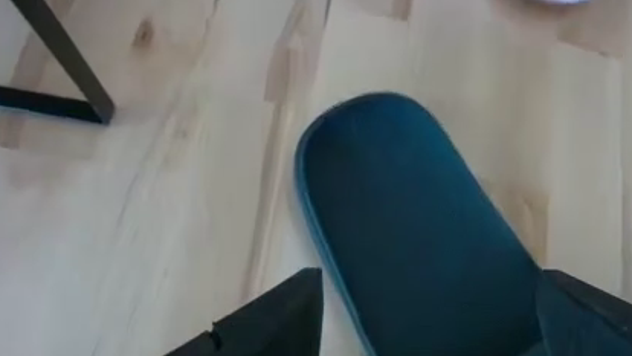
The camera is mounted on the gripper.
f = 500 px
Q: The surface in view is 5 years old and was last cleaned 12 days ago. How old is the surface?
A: 5 years old
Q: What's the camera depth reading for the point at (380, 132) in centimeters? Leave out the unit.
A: 22.3
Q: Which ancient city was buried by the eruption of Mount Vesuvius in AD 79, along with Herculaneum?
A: Pompeii
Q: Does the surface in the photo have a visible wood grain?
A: Yes, wood grain is visible on it.
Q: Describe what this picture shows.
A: A dark blue, round-ended tray-like object lies on a pale wooden surface, with black gripper fingers at the bottom and a bent black piece at the top left.
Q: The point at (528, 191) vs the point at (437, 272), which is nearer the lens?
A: point at (437, 272)
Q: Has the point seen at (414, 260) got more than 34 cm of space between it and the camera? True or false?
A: False.
